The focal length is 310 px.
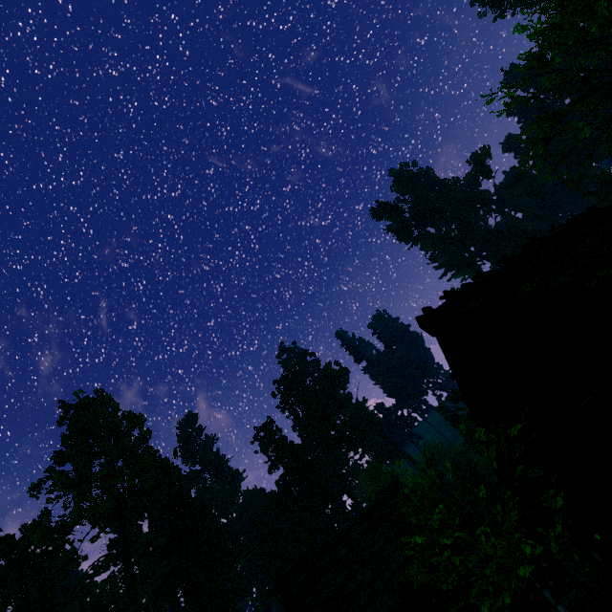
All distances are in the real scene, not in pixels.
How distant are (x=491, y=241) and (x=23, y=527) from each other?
10197 centimetres

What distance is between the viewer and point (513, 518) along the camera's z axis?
23.8 feet

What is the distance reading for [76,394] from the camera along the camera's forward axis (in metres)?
54.6

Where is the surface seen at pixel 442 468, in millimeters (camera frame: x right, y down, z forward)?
(22252, 26468, 49969)

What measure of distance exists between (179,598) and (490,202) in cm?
9528

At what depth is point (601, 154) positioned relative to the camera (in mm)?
70438

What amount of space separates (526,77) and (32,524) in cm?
7524

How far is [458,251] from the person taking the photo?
3145 inches

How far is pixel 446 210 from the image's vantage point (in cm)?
7006

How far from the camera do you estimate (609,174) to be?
5131 centimetres

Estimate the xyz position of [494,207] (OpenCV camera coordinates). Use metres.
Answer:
(44.21, -22.94, 71.62)

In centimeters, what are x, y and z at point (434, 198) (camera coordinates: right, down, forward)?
(3313, -2771, 7881)

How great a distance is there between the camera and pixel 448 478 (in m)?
48.0

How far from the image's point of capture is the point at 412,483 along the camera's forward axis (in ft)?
26.4

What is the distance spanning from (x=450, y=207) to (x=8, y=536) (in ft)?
325

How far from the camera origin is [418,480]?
26.3 feet
